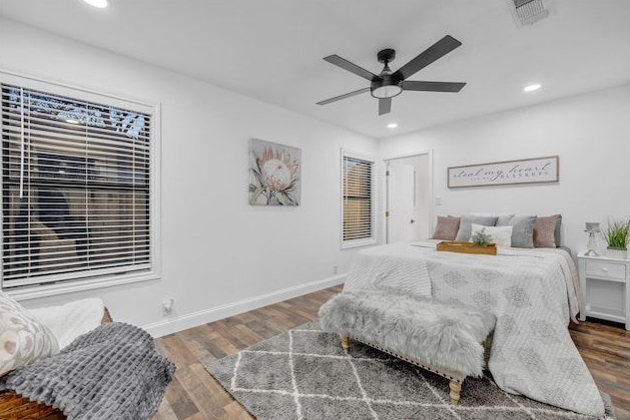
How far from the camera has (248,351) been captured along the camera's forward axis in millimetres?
2292

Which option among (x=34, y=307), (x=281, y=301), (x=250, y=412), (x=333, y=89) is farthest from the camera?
(x=281, y=301)

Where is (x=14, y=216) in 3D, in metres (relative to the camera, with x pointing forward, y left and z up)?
(1.99, 2.13, -0.05)

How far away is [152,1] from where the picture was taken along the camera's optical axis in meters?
1.79

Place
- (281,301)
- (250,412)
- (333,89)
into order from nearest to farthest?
1. (250,412)
2. (333,89)
3. (281,301)

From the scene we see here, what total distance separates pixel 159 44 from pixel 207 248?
1.87 m

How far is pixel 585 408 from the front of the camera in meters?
1.57

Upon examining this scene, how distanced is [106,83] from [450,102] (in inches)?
140

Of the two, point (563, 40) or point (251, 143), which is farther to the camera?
point (251, 143)

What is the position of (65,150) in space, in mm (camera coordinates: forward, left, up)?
(2166, 1931, 463)

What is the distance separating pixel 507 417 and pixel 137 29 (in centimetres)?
350

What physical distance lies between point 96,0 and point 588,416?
384cm

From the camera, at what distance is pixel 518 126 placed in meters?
3.58

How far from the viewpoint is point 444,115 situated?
385 centimetres

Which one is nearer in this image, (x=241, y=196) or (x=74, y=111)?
(x=74, y=111)

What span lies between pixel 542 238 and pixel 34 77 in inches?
190

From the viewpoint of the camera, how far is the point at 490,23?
6.43 ft

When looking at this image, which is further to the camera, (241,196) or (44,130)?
(241,196)

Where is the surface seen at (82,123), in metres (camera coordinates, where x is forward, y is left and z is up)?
(2.24, 1.86, 0.70)

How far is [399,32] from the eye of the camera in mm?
2061

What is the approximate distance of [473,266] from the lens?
213 cm

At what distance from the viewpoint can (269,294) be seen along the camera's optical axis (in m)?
3.47

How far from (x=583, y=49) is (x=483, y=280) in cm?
208
